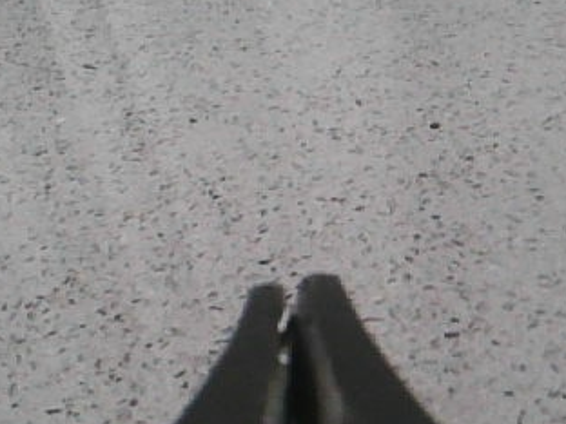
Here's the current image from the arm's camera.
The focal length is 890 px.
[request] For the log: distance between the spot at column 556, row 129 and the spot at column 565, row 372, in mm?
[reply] roughly 89mm
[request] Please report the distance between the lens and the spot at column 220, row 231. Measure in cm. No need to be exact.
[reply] roughly 23cm
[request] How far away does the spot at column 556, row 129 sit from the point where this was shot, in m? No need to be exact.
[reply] roughly 0.25m
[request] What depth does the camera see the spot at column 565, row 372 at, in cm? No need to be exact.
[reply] roughly 19cm
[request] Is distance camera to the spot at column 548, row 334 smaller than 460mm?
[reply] yes
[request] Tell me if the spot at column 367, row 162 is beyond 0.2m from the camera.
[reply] yes
